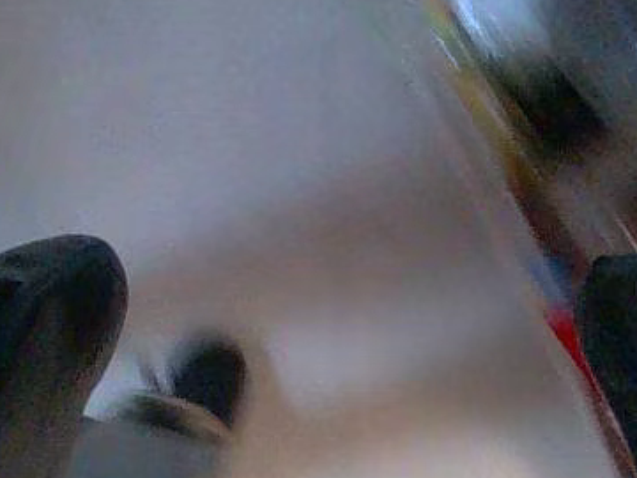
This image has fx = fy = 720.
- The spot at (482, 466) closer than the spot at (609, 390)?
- no
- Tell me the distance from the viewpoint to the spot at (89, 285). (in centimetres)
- 8.7 cm
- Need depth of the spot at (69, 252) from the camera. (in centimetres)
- 8.9 cm
